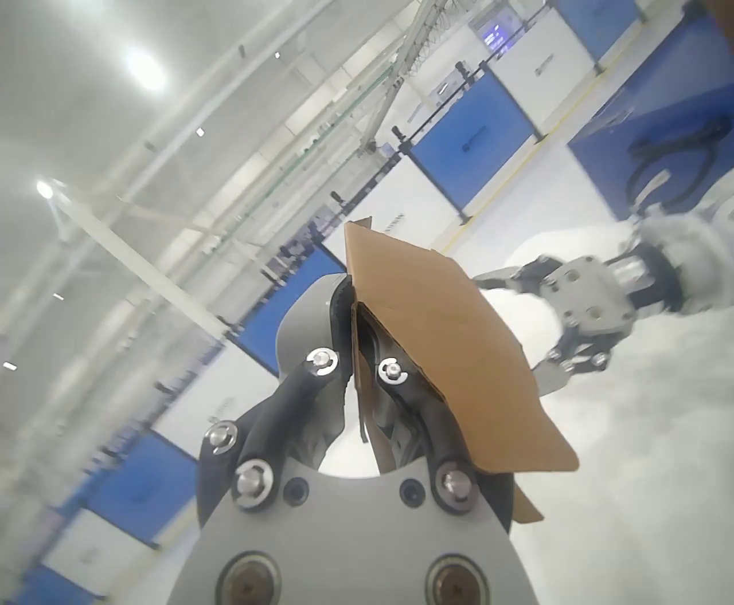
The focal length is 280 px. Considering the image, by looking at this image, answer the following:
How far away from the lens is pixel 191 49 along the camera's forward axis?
3.242m

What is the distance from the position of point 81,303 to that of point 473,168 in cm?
624.2

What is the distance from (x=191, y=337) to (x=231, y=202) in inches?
105.82

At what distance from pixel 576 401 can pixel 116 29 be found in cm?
478.2

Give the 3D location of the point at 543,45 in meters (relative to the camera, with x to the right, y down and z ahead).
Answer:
(2.313, -3.176, 3.077)

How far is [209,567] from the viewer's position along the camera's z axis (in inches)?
1.87

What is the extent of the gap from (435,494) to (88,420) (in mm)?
6809

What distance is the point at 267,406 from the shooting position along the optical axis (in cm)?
7.6

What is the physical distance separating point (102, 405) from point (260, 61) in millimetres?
6159

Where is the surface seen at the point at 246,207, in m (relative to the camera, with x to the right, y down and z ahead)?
(-2.215, -1.908, 5.439)

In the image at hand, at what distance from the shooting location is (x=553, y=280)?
0.238 m

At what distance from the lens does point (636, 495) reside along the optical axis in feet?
0.746

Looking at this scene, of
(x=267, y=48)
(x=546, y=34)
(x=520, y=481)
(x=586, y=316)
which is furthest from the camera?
(x=267, y=48)

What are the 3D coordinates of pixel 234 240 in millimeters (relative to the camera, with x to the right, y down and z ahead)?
(-2427, -1215, 5380)

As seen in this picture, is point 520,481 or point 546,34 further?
point 546,34

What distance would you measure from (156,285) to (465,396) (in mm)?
3724

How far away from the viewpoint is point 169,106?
3556mm

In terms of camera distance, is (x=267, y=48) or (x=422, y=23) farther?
(x=422, y=23)

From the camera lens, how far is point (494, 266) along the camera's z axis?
7.013ft

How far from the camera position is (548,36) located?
10.045ft

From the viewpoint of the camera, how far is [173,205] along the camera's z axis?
461.9 centimetres

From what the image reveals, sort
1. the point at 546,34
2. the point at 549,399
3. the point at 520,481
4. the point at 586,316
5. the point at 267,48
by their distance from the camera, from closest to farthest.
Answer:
the point at 586,316 < the point at 520,481 < the point at 549,399 < the point at 546,34 < the point at 267,48
